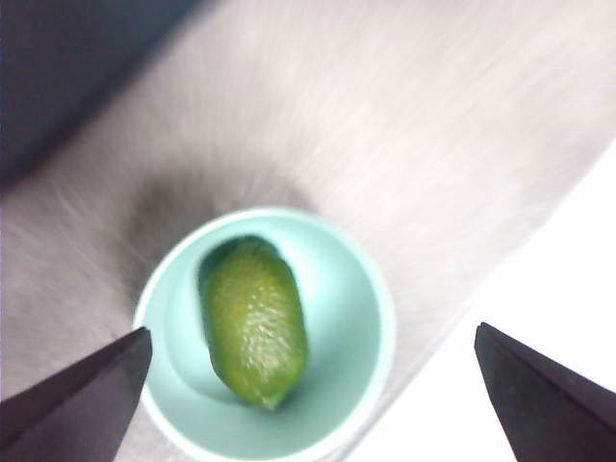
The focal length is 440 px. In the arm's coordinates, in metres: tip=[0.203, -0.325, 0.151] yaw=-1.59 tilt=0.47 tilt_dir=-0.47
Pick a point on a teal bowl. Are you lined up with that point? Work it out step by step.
Teal bowl: pixel (304, 423)
Spot straight below the gripper: (277, 305)
Error right in the image ≈ 0.015 m
Error up in the image ≈ -0.062 m
Image right, in the arm's axes = (cos(yaw), sin(yaw)) = (cos(-1.59), sin(-1.59)) = (-0.019, -1.000)
Image up, in the arm's axes = (-sin(yaw), cos(yaw)) = (1.000, -0.019)
Move = error right × image right + error up × image up = 0.015 × (-0.019, -1.000) + (-0.062) × (1.000, -0.019) = (-0.062, -0.014) m
New position = tip + move = (0.203, -0.325) + (-0.062, -0.014) = (0.141, -0.339) m
Length of the move = √((-0.062)² + (-0.014)²) = 0.064 m
Lined up (within 0.02 m)? 0.064 ≥ 0.02, so no
